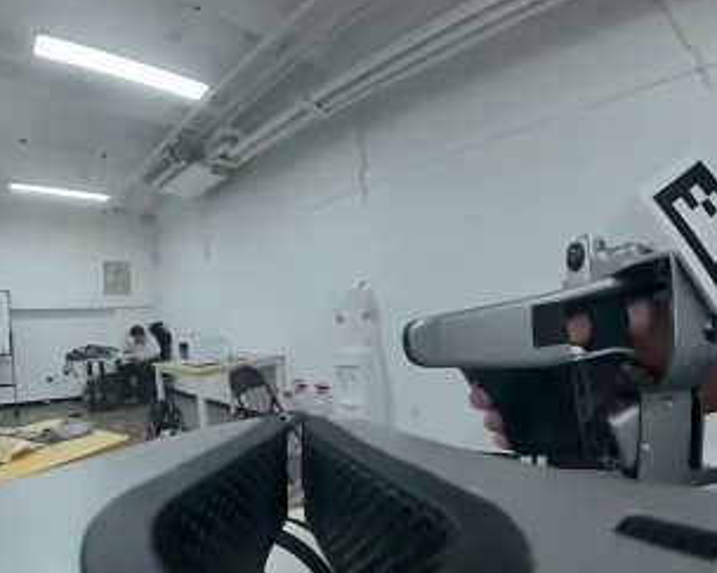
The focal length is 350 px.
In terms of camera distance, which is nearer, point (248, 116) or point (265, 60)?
point (265, 60)

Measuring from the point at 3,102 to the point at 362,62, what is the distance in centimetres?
367.2

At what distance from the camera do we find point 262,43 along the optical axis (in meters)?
2.067

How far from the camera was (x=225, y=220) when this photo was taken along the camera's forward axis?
4.277 meters

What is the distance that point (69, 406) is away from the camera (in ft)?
13.476

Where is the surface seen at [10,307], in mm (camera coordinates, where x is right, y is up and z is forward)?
(-4942, -453, 3685)

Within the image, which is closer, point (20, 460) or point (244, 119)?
point (20, 460)

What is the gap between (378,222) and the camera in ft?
9.869

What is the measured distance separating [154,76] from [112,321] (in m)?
4.559

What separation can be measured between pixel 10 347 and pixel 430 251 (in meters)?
5.580

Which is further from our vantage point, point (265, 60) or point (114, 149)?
point (114, 149)

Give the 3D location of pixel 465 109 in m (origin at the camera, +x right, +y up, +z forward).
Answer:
(0.854, 1.319, 2.520)

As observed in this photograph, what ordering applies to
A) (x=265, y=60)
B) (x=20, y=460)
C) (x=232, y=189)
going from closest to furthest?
(x=20, y=460), (x=265, y=60), (x=232, y=189)

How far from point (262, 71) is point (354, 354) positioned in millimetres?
2809

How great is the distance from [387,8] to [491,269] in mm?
2358

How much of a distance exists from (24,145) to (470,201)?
197.18 inches

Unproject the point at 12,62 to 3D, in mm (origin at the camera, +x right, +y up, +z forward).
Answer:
(-2940, 1926, 1824)

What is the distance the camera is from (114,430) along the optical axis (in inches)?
129.66

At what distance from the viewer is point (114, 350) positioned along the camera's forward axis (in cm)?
433.1

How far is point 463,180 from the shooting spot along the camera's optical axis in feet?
8.464

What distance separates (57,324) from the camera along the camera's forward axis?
426.1 cm

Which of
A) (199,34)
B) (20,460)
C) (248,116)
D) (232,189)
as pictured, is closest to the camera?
(20,460)

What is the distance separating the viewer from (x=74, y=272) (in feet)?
14.850
